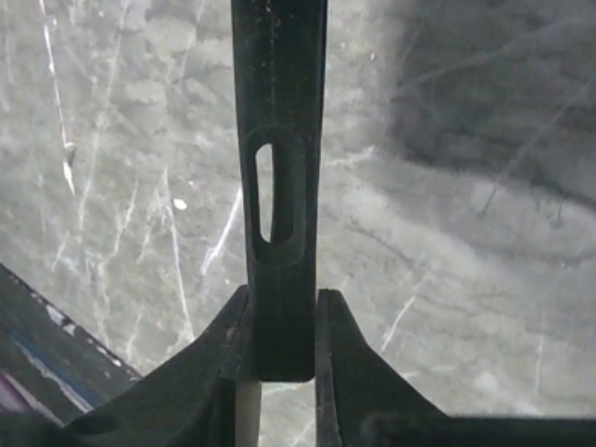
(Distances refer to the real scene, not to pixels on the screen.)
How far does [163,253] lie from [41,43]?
110mm

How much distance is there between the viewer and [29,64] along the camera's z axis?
31.6 cm

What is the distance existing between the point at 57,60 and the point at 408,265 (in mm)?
189

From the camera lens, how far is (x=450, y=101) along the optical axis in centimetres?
17.5

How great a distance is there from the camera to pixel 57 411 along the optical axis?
0.48m

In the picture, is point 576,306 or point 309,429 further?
point 309,429

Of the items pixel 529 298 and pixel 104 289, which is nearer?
pixel 529 298

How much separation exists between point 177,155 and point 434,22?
0.13 m

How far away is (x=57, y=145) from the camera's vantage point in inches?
13.01

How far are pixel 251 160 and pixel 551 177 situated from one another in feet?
0.32

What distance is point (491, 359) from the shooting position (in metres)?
0.20

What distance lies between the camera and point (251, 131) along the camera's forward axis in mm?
96

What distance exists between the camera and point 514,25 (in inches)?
6.09

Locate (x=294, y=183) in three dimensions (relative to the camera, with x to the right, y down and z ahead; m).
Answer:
(-0.001, -0.006, 0.100)

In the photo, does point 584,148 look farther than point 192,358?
Yes

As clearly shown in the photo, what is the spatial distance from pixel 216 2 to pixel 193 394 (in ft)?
0.53

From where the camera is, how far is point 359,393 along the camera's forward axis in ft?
0.28

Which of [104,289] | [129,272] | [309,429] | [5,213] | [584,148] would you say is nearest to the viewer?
[584,148]

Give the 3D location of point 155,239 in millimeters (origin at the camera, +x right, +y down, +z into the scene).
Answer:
(-65, 7, 304)

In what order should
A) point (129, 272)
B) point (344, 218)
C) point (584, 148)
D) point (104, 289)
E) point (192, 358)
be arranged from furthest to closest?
point (104, 289) > point (129, 272) > point (344, 218) > point (584, 148) > point (192, 358)

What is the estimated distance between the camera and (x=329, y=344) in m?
0.11

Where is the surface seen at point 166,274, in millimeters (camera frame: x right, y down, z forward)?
(-62, 24, 312)

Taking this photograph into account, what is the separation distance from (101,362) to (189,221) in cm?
17.0
